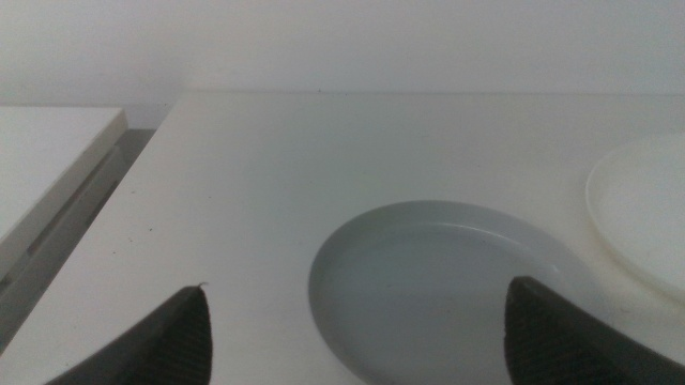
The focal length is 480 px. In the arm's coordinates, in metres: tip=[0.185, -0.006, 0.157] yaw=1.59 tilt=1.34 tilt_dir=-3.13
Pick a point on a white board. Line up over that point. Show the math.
White board: at (48, 172)
Where the gripper would land: below the picture
Offset right in the picture: about -0.265 m
Offset up in the picture: about 0.300 m
Picture right, in the arm's axes = (cos(yaw), sin(yaw)) = (cos(1.59), sin(1.59)) = (-0.019, 1.000)
Picture up, in the arm's axes = (-sin(yaw), cos(yaw)) = (-1.000, -0.019)
Move = offset right * picture right + offset up * picture up = -0.265 * (-0.019, 1.000) + 0.300 * (-1.000, -0.019) = (-0.295, -0.271) m
New position = tip + move = (0.185, -0.006) + (-0.295, -0.271) = (-0.110, -0.277) m
Length of the move = sqrt((-0.295)^2 + (-0.271)^2) = 0.401 m
Lined up before moving (within 0.02 m)? 0.401 >= 0.02, so no
